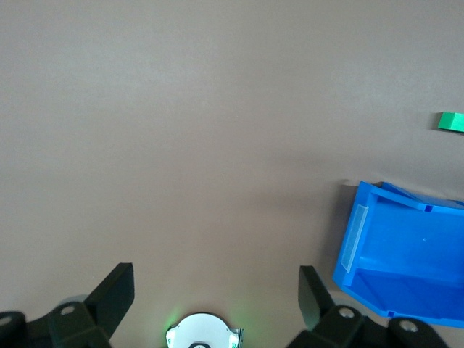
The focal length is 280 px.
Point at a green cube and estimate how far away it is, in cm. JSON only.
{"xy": [450, 121], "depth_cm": 57.7}
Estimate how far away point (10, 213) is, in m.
0.654
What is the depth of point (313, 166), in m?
0.621
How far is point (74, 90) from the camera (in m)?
0.592
